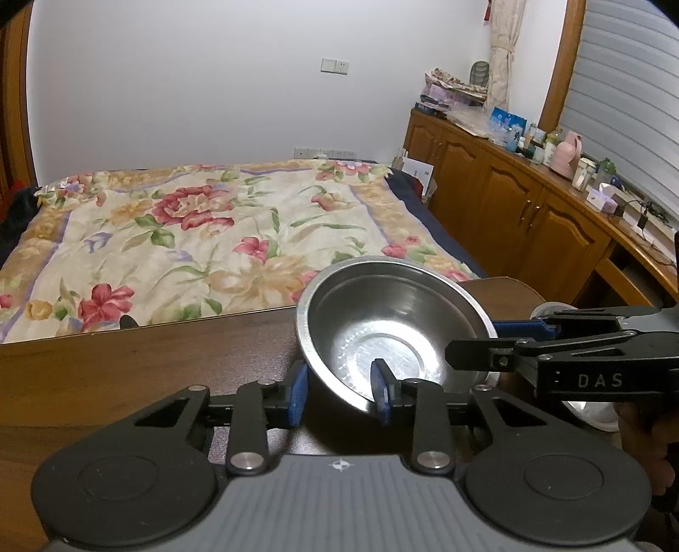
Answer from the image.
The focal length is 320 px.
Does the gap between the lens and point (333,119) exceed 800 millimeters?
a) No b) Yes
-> b
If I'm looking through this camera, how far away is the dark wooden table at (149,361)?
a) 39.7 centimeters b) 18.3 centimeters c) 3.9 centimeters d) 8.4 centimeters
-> b
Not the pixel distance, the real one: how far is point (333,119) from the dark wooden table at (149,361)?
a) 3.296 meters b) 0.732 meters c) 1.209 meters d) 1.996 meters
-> d
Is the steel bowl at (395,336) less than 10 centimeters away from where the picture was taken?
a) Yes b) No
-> b
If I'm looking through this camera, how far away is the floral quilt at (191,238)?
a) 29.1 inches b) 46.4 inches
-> a
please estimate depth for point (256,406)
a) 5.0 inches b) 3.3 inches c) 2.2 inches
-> b
